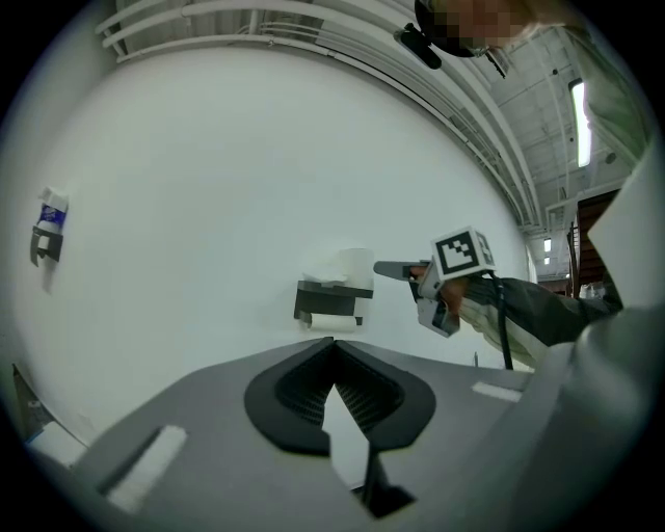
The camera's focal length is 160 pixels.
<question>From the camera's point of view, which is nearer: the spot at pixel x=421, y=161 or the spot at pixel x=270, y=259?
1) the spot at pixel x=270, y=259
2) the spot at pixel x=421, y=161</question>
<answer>1) the spot at pixel x=270, y=259</answer>
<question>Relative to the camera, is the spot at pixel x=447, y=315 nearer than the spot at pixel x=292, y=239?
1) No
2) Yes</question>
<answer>2) Yes</answer>
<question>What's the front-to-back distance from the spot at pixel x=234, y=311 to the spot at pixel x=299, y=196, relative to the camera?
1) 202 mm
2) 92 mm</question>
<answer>2) 92 mm</answer>
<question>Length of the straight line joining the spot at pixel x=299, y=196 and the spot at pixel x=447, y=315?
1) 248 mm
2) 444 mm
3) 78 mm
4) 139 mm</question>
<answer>2) 444 mm</answer>
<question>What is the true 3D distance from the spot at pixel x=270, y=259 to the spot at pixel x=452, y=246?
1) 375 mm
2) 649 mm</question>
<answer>1) 375 mm</answer>
